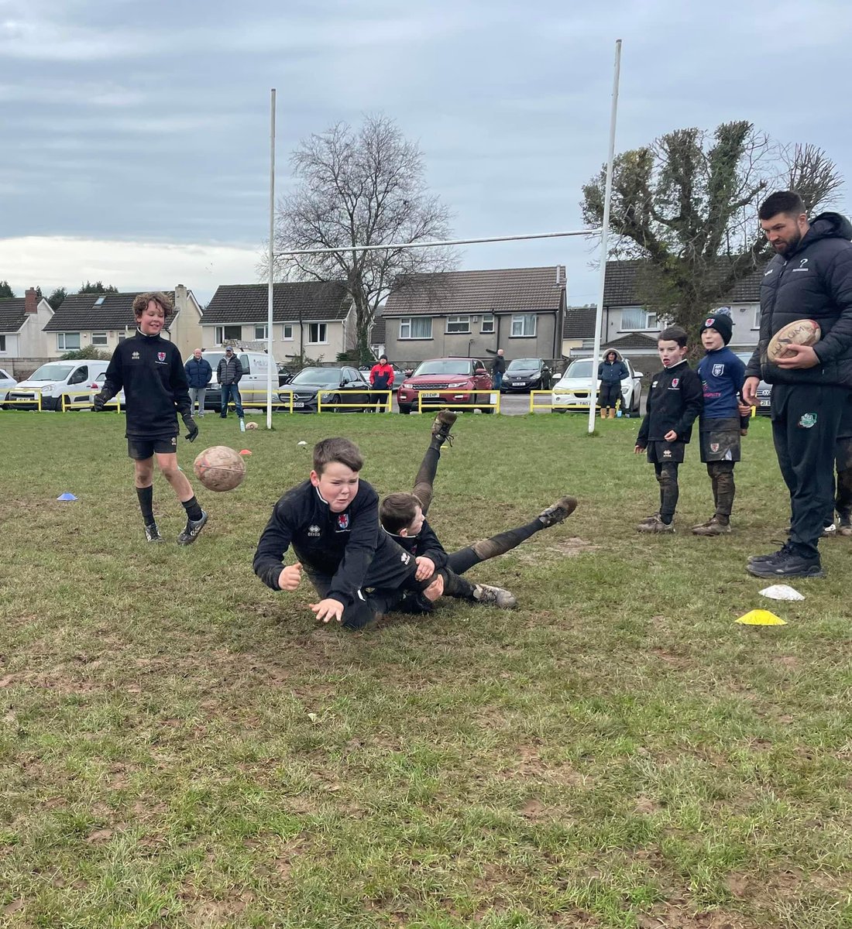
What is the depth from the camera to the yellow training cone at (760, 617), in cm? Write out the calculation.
Edge pixels: (736, 619), (786, 622)
Actual size across the line of sight ≈ 29.4 cm
Size in the image = √((786 − 736)² + (622 − 619)²) = 50 px
Focal length ≈ 740 px
Distance = focal length × actual size / size in the image = 740 × 29.4 / 50 = 435.1 cm
